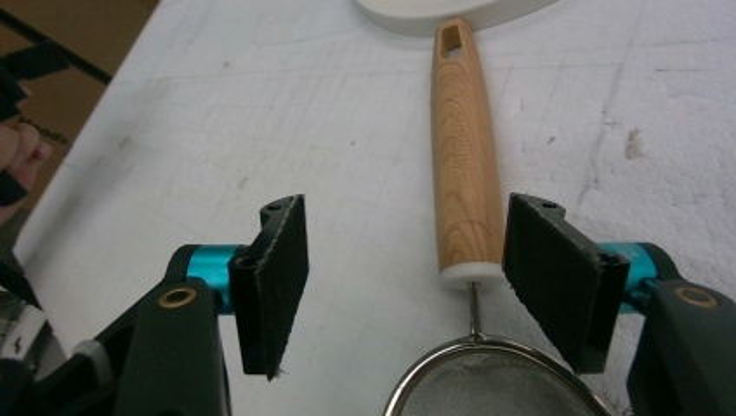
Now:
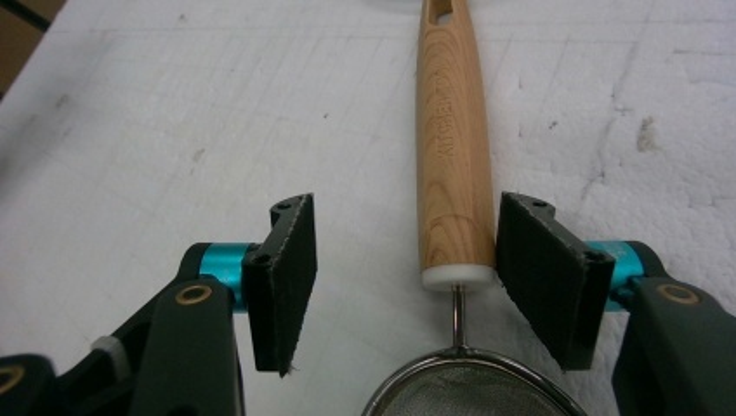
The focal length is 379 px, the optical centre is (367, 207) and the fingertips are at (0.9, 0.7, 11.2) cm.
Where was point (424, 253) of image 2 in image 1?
[443, 255]
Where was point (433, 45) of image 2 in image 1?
[445, 76]
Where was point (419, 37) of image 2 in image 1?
[432, 70]
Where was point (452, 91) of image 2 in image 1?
[463, 114]
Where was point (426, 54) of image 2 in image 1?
[439, 84]
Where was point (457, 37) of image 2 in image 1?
[466, 68]
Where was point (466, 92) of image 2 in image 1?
[475, 115]
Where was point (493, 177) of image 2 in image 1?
[501, 188]
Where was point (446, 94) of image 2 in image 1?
[459, 117]
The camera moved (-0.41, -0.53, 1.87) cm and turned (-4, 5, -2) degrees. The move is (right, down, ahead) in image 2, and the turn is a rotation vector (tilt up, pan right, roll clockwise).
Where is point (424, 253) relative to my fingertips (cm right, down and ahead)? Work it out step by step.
Same point in image 1: (443, 255)
Lens distortion: small
With the camera's turn undone = (443, 255) rotated by (4, -5, 2) degrees = (407, 230)
Disparity in y = 230 − 253 = -23 px
Pixels from centre = 230 − 207 = 23 px
Depth = (focal length × move down − pixels from centre × move ahead) ÷ disparity = (379 × (-0.53) − 23 × 1.87) ÷ (-23) = (-200.87 − 43.01) ÷ (-23) = -243.88 ÷ (-23) = 10.6 cm
Right of the camera = (x − centre x) × depth ÷ focal length = (424 − 367) × 10.6 ÷ 379 = 1.6 cm
Down from the camera = (y − centre y) × depth ÷ focal length = (253 − 207) × 10.6 ÷ 379 = 1.3 cm
From the fingertips = (right, down, depth) − fingertips = (1.6, 1.3, 10.6) − (0.9, 0.7, 11.2) = (0.7, 0.6, -0.6) cm
Is that point where the fingertips would close? yes
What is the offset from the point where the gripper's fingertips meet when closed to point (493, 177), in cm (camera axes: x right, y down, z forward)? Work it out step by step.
Same point in image 1: (501, 188)
Lens distortion: small
With the camera's turn undone = (501, 188) rotated by (4, -5, 2) degrees = (466, 166)
Disparity in x = 466 − 493 = -27 px
Pixels from centre = 466 − 367 = 99 px
Depth = (focal length × move right − pixels from centre × move ahead) ÷ disparity = (379 × (-0.41) − 99 × 1.87) ÷ (-27) = (-155.39 − 185.13) ÷ (-27) = -340.52 ÷ (-27) = 12.6 cm
Right of the camera = (x − centre x) × depth ÷ focal length = (493 − 367) × 12.6 ÷ 379 = 4.2 cm
Down from the camera = (y − centre y) × depth ÷ focal length = (177 − 207) × 12.6 ÷ 379 = -1.0 cm
From the fingertips = (right, down, depth) − fingertips = (4.2, -1.0, 12.6) − (0.9, 0.7, 11.2) = (3.3, -1.7, 1.4) cm
Is that point where the fingertips would close? no
